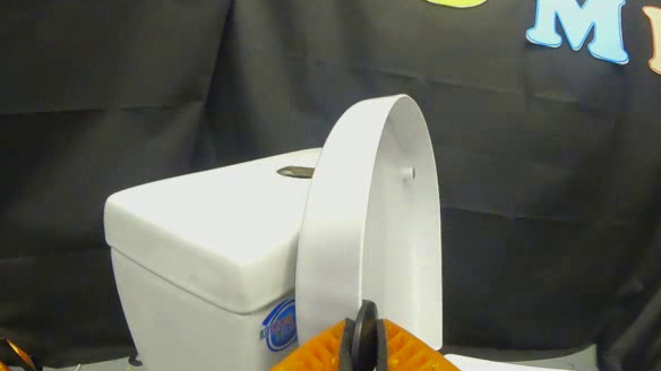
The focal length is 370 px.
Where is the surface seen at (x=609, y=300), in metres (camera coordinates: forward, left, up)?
(0.928, -0.914, -0.461)

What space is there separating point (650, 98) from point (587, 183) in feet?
1.265

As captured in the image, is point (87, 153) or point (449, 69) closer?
point (87, 153)

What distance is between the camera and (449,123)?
35.82 inches

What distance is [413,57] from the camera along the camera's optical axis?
2.943 feet

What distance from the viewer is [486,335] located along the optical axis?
3.385 feet

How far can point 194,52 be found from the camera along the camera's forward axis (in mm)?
862

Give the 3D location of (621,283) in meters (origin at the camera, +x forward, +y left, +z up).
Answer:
(0.908, -0.945, -0.391)

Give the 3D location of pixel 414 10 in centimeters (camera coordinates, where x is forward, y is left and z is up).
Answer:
(86.8, -21.3, 53.5)

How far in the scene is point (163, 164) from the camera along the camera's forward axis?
34.19 inches

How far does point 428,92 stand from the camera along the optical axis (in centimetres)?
90.5

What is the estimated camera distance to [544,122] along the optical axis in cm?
86.3

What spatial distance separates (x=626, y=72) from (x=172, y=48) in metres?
1.258

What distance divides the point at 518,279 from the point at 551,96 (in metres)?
0.618

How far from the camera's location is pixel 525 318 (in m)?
0.994

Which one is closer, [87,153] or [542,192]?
[87,153]

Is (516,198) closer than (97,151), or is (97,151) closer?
(97,151)

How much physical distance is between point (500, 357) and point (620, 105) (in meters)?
0.988

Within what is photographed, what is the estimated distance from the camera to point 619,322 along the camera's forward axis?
0.913 meters

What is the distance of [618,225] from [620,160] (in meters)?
0.235

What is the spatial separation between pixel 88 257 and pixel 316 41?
2.754 feet
